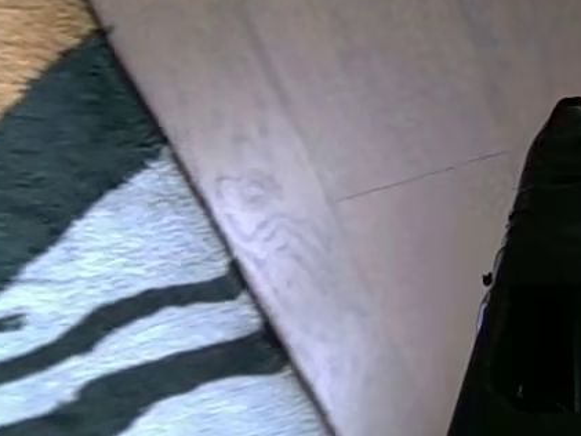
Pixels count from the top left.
pixel (x=356, y=334) vs pixel (x=377, y=2) nearer camera: pixel (x=377, y=2)
pixel (x=65, y=425) distance from lens: 29.5 inches
depth to pixel (x=37, y=191): 25.7 inches
d(pixel (x=220, y=182), pixel (x=65, y=425)): 9.6 inches
